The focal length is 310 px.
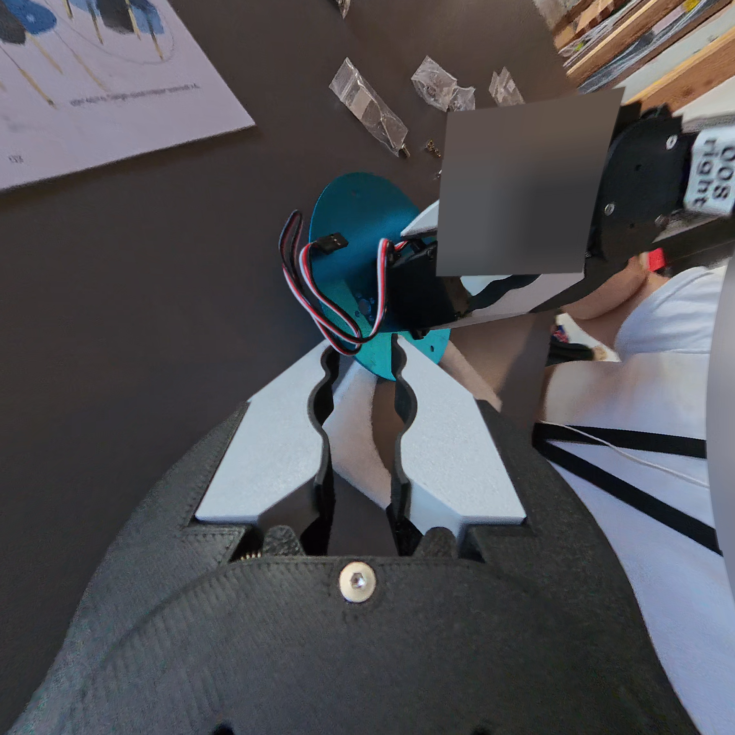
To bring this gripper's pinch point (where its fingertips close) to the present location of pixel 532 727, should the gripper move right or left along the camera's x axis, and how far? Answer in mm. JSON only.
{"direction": "right", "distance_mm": 20}

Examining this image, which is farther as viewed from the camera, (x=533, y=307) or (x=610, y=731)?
(x=533, y=307)

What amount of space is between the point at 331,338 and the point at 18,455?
107 millimetres

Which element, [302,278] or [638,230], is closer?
[302,278]

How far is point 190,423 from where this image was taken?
0.12m

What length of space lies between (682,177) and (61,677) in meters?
0.30

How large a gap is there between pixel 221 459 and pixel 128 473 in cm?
6.2

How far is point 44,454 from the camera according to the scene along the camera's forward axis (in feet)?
0.32

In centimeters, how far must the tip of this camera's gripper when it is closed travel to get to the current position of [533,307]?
11.2

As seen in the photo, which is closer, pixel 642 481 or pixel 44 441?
pixel 44 441

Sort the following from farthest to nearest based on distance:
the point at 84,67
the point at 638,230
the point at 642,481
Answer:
the point at 642,481 > the point at 638,230 > the point at 84,67

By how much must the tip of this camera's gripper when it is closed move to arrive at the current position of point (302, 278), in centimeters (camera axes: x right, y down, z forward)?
(-3.3, -3.2, 0.8)

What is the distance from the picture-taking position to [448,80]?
0.30 m

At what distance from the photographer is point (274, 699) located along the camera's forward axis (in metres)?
0.04

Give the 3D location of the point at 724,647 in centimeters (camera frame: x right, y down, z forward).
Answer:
(19.1, 15.0, 16.5)

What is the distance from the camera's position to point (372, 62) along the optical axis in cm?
24.4

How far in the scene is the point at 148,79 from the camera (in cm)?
14.0

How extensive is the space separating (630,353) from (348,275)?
365 millimetres

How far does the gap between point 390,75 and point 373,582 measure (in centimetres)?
34.6

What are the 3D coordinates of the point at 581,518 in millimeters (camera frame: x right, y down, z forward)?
(44, 31, 63)

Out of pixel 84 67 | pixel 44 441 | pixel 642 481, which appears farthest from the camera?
pixel 642 481

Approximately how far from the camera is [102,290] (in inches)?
4.55

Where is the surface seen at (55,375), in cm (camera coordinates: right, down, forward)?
(-10.5, 0.3, 10.4)

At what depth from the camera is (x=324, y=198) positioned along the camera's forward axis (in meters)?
0.15

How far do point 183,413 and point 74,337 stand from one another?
0.04 metres

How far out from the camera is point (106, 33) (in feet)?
0.43

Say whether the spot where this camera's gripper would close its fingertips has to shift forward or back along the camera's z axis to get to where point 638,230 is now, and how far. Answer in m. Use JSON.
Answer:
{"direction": "forward", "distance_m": 0.030}
